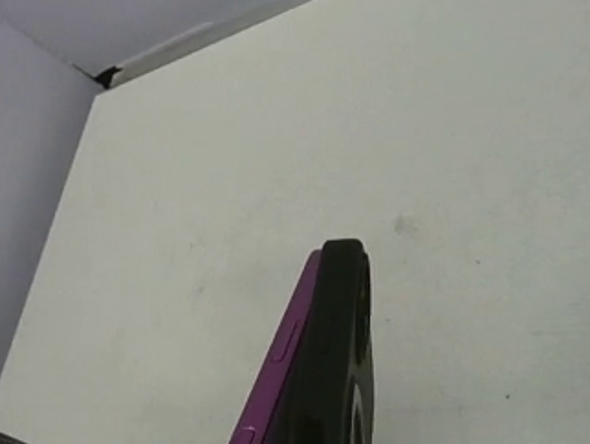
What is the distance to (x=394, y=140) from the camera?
15.78 inches

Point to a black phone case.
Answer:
(328,422)

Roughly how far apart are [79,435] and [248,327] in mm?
194

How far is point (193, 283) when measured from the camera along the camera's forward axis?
49.0 cm

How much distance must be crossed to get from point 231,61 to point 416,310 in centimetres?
22.1

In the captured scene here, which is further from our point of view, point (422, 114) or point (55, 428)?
point (55, 428)

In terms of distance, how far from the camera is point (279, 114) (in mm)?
459

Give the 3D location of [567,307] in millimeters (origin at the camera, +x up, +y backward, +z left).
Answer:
(-40, -328, -126)

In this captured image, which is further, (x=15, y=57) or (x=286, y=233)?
(x=15, y=57)

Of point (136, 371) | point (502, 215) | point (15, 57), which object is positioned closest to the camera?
point (502, 215)

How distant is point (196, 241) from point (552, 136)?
9.73 inches

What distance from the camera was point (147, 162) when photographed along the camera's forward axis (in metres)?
0.541

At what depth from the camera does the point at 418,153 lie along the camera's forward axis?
0.389 meters

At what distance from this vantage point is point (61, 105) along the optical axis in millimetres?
770

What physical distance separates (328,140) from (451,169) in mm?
85

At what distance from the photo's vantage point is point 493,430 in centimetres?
34.4

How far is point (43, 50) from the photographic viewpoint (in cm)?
76.4

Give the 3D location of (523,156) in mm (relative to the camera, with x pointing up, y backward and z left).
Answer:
(32, -351, -112)
